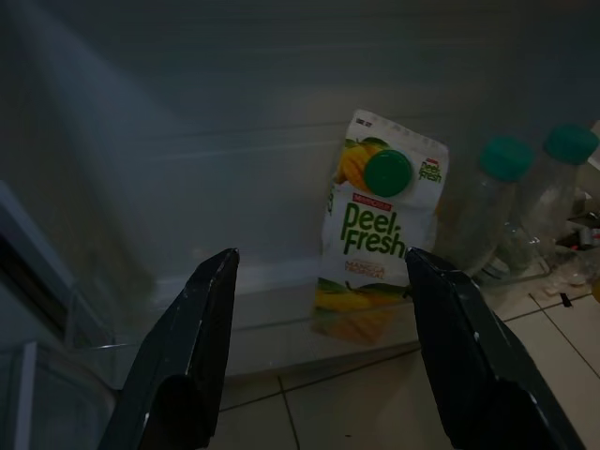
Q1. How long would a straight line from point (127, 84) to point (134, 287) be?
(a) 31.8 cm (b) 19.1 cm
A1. b

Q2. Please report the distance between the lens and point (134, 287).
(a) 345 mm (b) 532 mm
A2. a

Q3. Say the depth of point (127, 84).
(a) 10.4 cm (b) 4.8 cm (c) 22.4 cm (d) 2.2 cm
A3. c

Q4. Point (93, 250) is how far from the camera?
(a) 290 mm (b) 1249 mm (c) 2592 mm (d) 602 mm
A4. a

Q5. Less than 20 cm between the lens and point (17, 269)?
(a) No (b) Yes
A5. a

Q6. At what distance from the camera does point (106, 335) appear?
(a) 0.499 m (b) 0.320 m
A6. b

